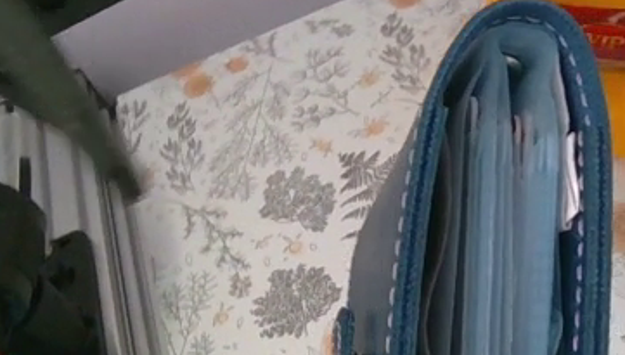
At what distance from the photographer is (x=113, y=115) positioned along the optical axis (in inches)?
28.25

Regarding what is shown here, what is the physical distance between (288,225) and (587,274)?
1.551ft

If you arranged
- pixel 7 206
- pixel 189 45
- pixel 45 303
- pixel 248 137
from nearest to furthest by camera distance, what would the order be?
pixel 7 206
pixel 45 303
pixel 248 137
pixel 189 45

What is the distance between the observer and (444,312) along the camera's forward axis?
0.305ft

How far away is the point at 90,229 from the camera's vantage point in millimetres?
610

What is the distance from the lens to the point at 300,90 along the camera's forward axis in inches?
25.72

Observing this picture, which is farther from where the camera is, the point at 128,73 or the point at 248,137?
the point at 128,73

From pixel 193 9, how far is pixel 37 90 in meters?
0.61

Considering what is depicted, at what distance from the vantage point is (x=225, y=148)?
0.63 metres

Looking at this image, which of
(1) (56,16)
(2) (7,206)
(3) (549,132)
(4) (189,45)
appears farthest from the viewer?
(4) (189,45)

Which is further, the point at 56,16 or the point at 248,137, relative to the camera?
the point at 248,137

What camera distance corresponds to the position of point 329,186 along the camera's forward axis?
0.57m

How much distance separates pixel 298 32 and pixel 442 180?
0.62 m

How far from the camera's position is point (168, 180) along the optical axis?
628 millimetres

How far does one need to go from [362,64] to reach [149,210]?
216 mm

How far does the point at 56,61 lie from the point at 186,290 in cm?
42.0

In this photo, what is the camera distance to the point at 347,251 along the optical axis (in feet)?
1.73

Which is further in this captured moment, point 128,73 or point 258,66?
point 128,73

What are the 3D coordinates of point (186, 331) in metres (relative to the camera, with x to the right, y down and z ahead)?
(-0.088, 0.109, 0.523)

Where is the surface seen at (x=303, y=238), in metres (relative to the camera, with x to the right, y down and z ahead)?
(-0.005, 0.045, 0.547)

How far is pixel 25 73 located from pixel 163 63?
2.068 feet

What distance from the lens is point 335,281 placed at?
20.21 inches

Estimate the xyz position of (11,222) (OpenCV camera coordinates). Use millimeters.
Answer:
(-174, 28, 451)
